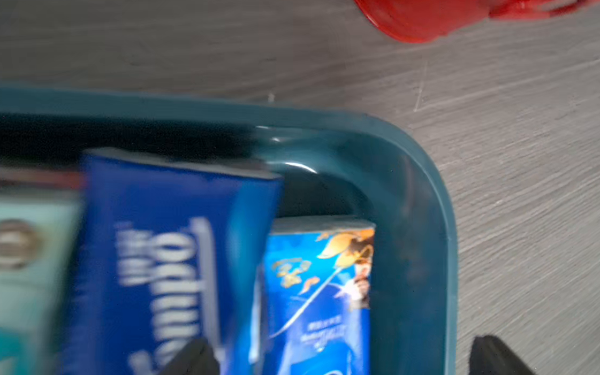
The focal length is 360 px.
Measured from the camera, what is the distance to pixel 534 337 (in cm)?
26.5

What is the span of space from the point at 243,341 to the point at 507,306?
0.715ft

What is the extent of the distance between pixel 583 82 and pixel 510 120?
99 mm

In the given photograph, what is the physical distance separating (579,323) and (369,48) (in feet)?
0.938

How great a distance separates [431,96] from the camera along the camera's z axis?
0.202m

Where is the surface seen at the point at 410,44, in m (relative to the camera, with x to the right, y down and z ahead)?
(0.063, -0.076, 0.191)

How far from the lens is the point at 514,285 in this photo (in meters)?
0.249

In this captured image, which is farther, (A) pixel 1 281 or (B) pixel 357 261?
(B) pixel 357 261

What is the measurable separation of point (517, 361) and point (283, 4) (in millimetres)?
154

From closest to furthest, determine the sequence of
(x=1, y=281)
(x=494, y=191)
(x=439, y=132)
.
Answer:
(x=1, y=281), (x=439, y=132), (x=494, y=191)

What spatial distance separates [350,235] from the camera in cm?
12.7

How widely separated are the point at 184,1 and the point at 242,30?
0.025 m

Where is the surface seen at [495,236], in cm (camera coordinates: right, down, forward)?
(13.4, 3.1, 23.6)

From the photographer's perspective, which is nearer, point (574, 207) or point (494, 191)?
point (494, 191)

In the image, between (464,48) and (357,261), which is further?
(464,48)

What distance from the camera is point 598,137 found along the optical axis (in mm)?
280

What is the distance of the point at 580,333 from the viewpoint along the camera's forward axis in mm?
291

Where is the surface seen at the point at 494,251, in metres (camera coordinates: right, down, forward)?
(0.134, 0.040, 0.237)

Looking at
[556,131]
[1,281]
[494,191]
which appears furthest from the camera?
[556,131]

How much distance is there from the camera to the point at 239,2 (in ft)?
0.510

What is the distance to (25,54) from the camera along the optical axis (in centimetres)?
13.2

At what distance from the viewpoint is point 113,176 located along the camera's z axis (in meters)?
0.093

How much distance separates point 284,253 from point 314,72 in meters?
0.091
